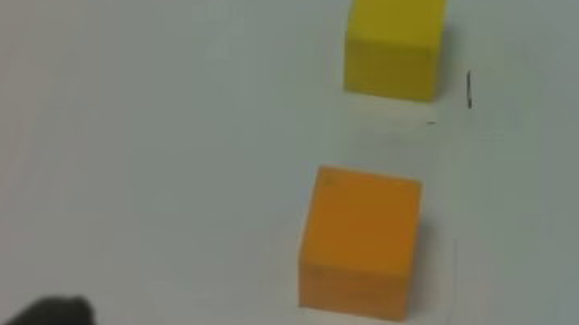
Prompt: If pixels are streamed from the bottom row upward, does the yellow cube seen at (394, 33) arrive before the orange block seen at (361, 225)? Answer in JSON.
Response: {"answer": "no"}

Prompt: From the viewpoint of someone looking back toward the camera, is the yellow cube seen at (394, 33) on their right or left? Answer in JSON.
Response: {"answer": "left"}

